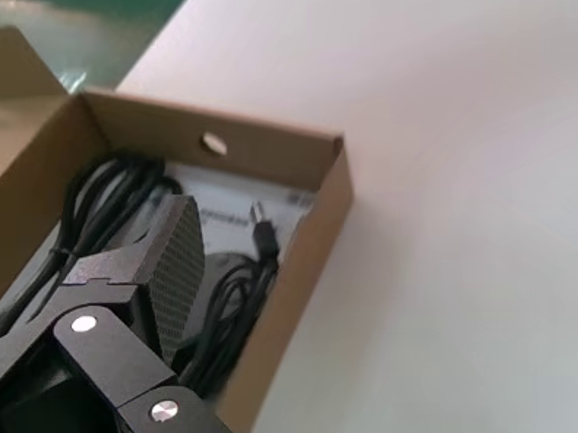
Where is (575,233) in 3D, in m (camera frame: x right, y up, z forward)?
(0.162, -0.010, 0.344)

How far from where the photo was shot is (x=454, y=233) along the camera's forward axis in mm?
362

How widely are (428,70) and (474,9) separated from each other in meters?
0.078

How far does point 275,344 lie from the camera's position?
0.327 metres

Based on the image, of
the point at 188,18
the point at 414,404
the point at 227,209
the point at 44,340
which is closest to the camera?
the point at 44,340

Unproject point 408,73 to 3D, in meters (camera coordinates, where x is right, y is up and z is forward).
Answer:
(0.087, 0.103, 0.446)

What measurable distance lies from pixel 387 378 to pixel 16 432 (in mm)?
239

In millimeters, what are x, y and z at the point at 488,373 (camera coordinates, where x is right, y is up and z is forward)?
(98, -77, 310)

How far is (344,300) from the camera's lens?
35.2cm

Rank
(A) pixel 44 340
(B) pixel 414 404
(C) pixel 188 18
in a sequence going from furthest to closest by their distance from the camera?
(C) pixel 188 18, (B) pixel 414 404, (A) pixel 44 340

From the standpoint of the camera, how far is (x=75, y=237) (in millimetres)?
403

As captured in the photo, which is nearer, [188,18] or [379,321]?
[379,321]

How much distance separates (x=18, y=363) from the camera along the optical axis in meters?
0.107

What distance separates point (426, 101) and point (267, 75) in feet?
0.406

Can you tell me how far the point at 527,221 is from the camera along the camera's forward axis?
1.165ft

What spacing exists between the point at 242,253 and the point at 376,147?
4.48 inches

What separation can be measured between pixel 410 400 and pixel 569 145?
0.621ft

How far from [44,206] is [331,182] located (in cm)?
18.4

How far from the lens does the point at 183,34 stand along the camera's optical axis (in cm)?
52.5

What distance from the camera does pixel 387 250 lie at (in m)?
0.364

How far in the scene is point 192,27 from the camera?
52.8 centimetres

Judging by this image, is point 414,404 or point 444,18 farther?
point 444,18
